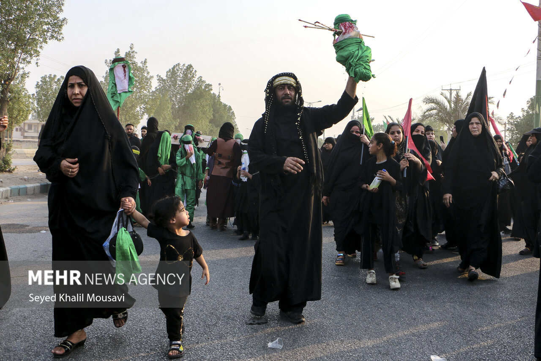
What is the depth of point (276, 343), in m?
3.135
